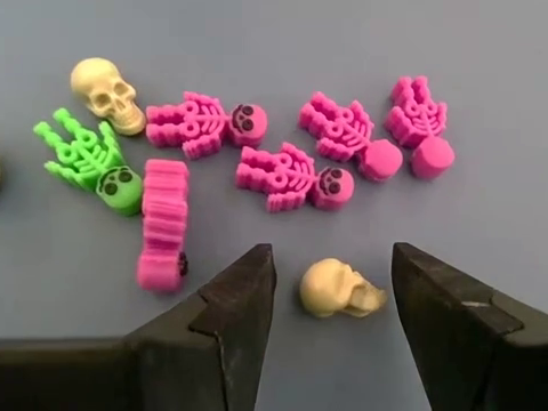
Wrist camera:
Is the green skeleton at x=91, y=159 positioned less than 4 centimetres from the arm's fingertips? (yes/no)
No.
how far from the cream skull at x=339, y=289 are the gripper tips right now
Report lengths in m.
0.013
